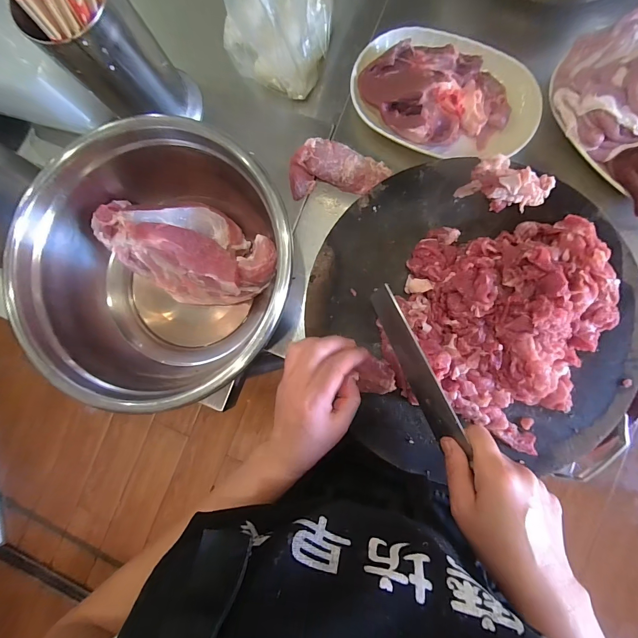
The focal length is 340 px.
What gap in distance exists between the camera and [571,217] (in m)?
0.346

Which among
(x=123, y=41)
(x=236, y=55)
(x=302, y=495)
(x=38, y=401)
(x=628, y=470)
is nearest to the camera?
(x=302, y=495)

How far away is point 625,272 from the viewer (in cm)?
35.3

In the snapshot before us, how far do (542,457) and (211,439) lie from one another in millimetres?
1040

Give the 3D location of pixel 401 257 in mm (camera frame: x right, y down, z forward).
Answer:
(92, -68, 378)

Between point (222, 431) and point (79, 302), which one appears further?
point (222, 431)

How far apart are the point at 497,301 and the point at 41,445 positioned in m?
1.459

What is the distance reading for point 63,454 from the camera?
114.5 centimetres

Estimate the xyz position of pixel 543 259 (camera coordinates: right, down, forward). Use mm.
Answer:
(203, -54, 309)

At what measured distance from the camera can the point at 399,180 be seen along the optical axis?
385 millimetres

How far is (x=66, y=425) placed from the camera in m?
1.160

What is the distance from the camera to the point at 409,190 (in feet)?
1.255

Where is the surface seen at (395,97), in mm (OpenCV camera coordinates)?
(89, -258, 398)

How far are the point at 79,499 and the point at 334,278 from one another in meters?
1.309

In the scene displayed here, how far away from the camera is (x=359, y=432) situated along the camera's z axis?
0.371m

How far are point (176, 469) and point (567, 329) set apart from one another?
1.217m

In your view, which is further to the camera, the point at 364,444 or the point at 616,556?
the point at 616,556

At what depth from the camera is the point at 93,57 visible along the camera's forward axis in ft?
1.113

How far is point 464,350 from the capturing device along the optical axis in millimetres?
336

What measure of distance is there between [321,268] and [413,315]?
115mm

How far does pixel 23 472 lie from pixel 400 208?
146.7 cm

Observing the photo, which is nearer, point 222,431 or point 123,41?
point 123,41

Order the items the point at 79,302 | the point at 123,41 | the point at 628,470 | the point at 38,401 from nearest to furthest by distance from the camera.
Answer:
the point at 123,41
the point at 79,302
the point at 628,470
the point at 38,401
